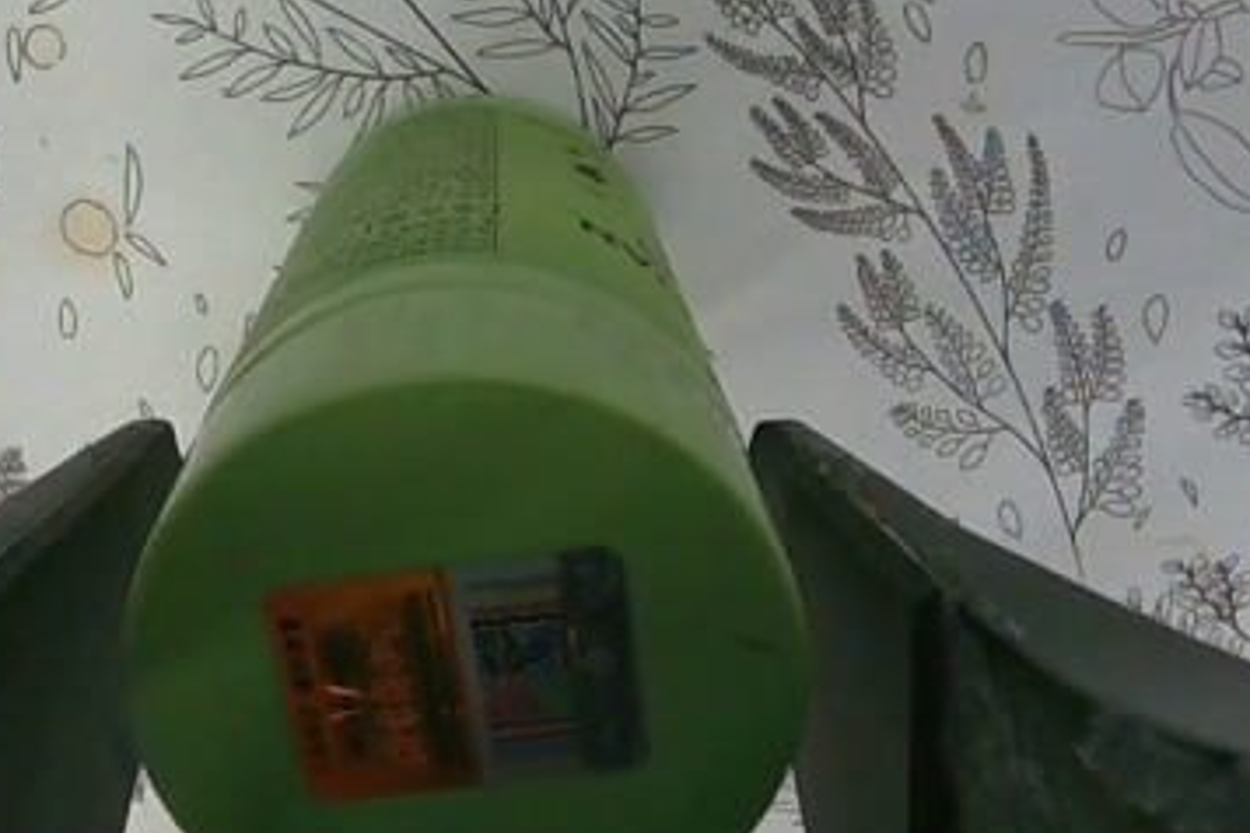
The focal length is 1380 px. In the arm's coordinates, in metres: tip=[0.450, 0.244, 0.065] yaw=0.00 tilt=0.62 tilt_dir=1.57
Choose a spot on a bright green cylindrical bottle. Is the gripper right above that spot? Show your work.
Bright green cylindrical bottle: at (467, 624)
Where the gripper would land: (452, 459)
Error right in the image ≈ 0.002 m
Error up in the image ≈ 0.009 m, after correcting for the viewing angle (in raw pixels, the point is below the landing spot)
Image right, in the arm's axes = (cos(yaw), sin(yaw)) = (cos(0.00), sin(0.00)) = (1.000, 0.000)
Image up, in the arm's axes = (-sin(yaw), cos(yaw)) = (0.000, 1.000)
Move = error right × image right + error up × image up = 0.002 × (1.000, 0.000) + 0.009 × (0.000, 1.000) = (0.002, 0.009) m
Target = tip + move = (0.450, 0.244) + (0.002, 0.009) = (0.452, 0.253) m
Distance to move = √(0.002² + 0.009²) = 0.009 m
Lined up (within 0.02 m)? 0.009 < 0.02, so yes
